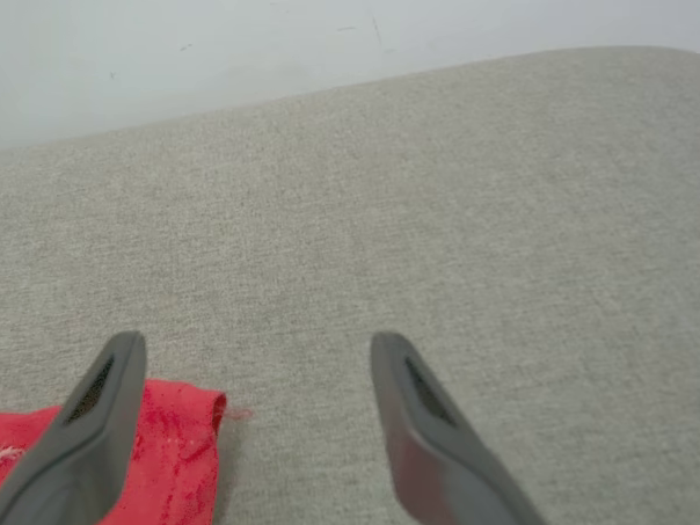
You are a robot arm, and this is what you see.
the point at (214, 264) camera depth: 0.235 m
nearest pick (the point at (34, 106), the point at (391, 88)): the point at (391, 88)
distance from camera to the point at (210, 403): 0.163 m
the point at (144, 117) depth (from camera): 0.523 m
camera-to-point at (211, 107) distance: 0.532 m
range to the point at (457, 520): 0.071 m
